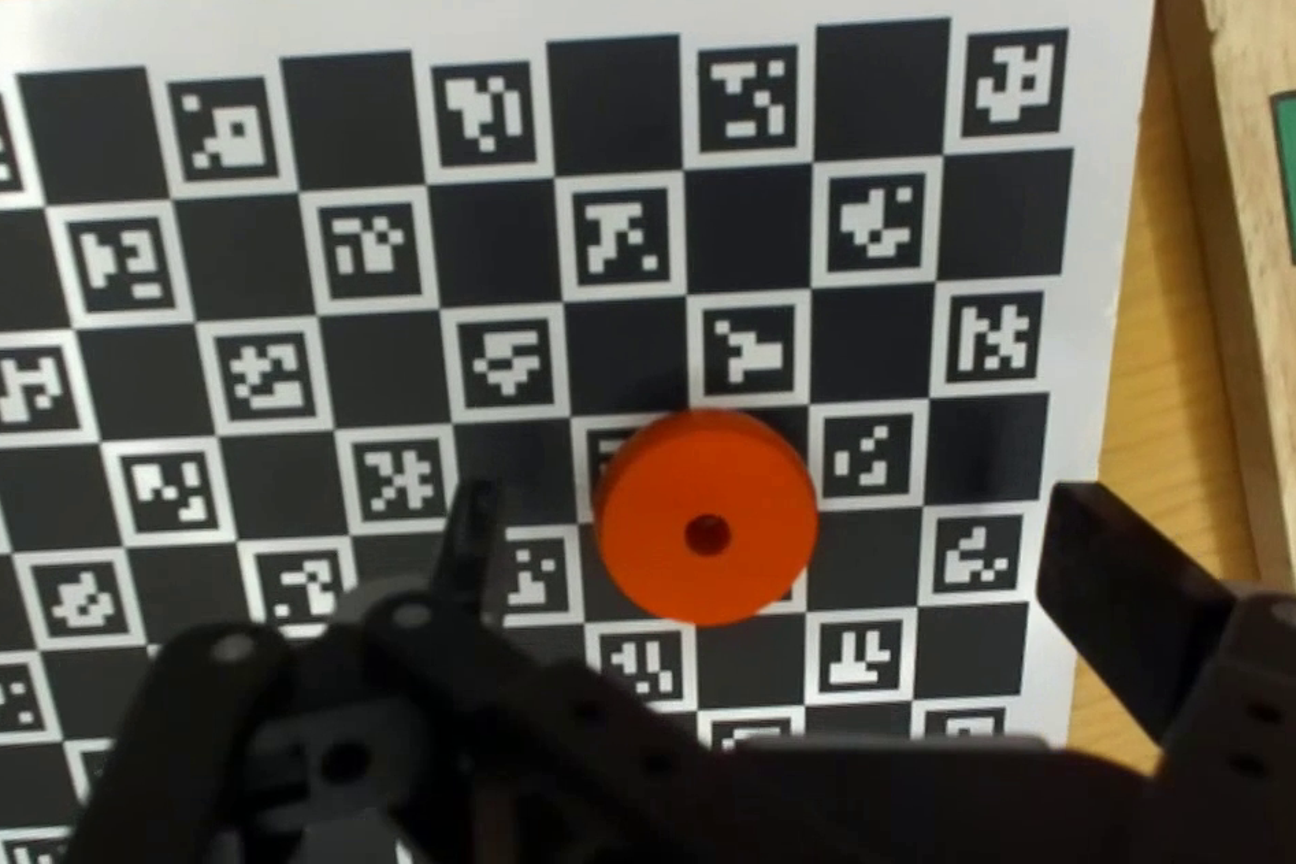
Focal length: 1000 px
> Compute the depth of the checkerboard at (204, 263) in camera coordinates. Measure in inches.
Roughly 6.3 inches.
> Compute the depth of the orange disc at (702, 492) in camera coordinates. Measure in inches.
Roughly 6.4 inches.
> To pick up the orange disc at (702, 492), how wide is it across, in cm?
It measures about 3.6 centimetres.
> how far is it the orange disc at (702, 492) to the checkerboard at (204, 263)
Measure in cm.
It comes to 8.8 centimetres.
